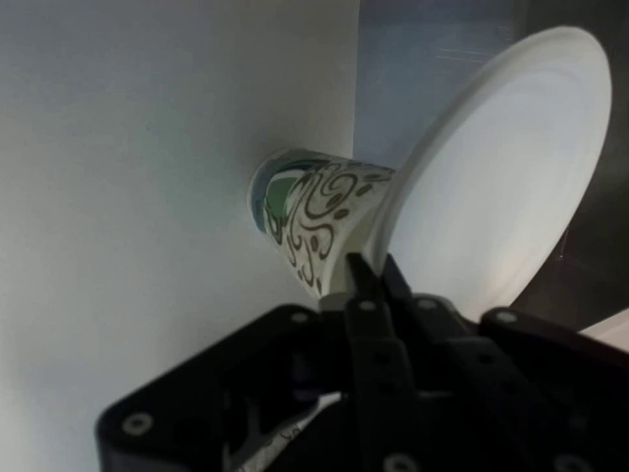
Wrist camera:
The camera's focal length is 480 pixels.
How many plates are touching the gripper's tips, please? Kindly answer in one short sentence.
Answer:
One plate is touching the gripper's tips.
Less than 99 mm from the camera: is that where the counter near <86, 197> is? Yes or no?
Answer:
No
What is the depth value of the plate near <502, 171>, in mm? Leave out the unit.
Answer:
183
In terms of distance from the camera, by what margin does pixel <37, 364> exceed the cup near <316, 203>, in mm? Leave out the unit.
Answer:
52
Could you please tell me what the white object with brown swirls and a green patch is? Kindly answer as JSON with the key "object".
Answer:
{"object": "paper cup"}
Is pixel <105, 128> less than 400 mm away from where the picture was taken? Yes or no?
Answer:
Yes
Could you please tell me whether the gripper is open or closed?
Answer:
Closed on a plate's rim
